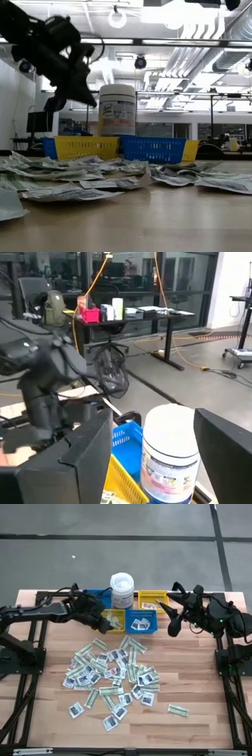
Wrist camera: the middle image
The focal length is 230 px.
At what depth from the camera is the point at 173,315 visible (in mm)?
2826

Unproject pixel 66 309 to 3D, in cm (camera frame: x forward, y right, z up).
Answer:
(297.3, -77.6, 89.0)

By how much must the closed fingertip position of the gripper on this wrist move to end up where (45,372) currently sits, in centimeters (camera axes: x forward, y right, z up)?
(24.9, -14.1, 2.7)

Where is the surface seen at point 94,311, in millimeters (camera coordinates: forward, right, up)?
(2233, -310, 657)

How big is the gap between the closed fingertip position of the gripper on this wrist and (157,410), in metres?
0.306

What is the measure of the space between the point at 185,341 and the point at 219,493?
14.860 feet

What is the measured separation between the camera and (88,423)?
0.291ft

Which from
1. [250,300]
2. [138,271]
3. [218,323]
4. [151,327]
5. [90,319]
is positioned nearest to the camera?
[90,319]

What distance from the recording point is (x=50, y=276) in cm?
326.6

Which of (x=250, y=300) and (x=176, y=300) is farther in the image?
(x=176, y=300)

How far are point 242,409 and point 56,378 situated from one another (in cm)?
240.2

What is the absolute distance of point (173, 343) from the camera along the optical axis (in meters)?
4.225

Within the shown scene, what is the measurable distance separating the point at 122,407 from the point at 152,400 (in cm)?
36.1

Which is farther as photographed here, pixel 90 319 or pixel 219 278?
pixel 219 278

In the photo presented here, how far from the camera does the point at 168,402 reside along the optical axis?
240.5 centimetres

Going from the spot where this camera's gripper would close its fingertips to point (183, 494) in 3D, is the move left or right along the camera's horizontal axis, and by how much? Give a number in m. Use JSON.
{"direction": "right", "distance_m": 0.087}

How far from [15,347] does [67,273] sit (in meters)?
3.393

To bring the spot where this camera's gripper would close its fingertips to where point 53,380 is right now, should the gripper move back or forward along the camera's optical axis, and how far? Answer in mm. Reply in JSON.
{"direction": "forward", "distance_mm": 247}

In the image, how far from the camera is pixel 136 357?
3.587m

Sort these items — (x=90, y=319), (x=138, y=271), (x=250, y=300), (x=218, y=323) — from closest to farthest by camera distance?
(x=90, y=319), (x=250, y=300), (x=138, y=271), (x=218, y=323)

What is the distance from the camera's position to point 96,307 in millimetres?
2294

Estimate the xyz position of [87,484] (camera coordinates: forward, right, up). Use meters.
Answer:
(0.067, -0.011, -0.032)

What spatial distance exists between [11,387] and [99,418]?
9.069 ft

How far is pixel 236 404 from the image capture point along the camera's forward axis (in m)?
2.417

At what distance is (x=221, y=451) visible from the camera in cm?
7.7

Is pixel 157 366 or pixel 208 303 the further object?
pixel 208 303

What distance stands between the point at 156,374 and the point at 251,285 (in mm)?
1800
